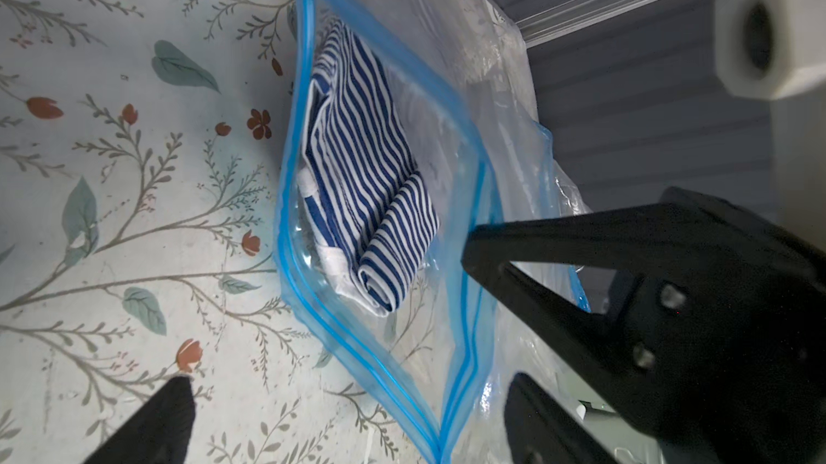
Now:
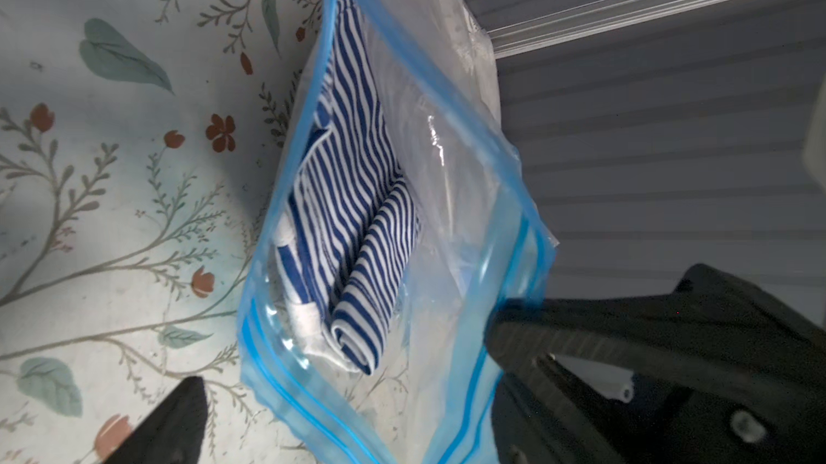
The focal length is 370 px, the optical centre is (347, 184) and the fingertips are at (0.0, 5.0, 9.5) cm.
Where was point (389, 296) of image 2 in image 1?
[413, 253]
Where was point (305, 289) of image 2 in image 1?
[331, 235]
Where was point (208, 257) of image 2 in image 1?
[253, 223]
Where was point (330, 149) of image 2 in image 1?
[351, 127]
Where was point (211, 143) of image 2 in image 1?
[251, 132]
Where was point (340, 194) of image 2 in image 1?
[363, 166]
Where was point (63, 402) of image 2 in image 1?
[153, 323]
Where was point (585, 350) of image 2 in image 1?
[538, 254]
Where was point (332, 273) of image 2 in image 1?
[357, 229]
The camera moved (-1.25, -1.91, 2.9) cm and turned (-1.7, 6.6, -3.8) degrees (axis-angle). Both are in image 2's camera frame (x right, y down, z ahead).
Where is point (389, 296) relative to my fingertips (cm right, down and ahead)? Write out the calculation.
In image 1: (413, 253)
Lens distortion: small
Without the rotation = (413, 253) rotated by (1.7, -6.6, 3.8) degrees = (365, 244)
Parallax in y = 244 − 296 = -52 px
Pixels from centre = 244 − 184 = 60 px
Depth = (focal length × move down − pixels from centre × move ahead) ÷ parallax = (370 × (-1.91) − 60 × 2.9) ÷ (-52) = (-706.7 − 174) ÷ (-52) = -880.7 ÷ (-52) = 16.9 cm
Right of the camera ≈ 1.9 cm
Down from the camera ≈ 4.8 cm
From the fingertips = (right, down, depth) − fingertips = (1.9, 4.8, 16.9) − (0.0, 5.0, 9.5) = (1.9, -0.2, 7.4) cm
Between the fingers? no
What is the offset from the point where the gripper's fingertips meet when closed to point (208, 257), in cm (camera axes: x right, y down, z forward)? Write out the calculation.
In image 1: (253, 223)
Lens distortion: small
Without the rotation = (253, 223) rotated by (1.7, -6.6, 3.8) degrees = (204, 205)
Parallax in y = 205 − 257 = -52 px
Pixels from centre = 205 − 184 = 21 px
Depth = (focal length × move down − pixels from centre × move ahead) ÷ parallax = (370 × (-1.91) − 21 × 2.9) ÷ (-52) = (-706.7 − 60.9) ÷ (-52) = -767.6 ÷ (-52) = 14.8 cm
Right of the camera ≈ -5.6 cm
Down from the camera ≈ 2.7 cm
From the fingertips = (right, down, depth) − fingertips = (-5.6, 2.7, 14.8) − (0.0, 5.0, 9.5) = (-5.6, -2.3, 5.3) cm
Between the fingers? no
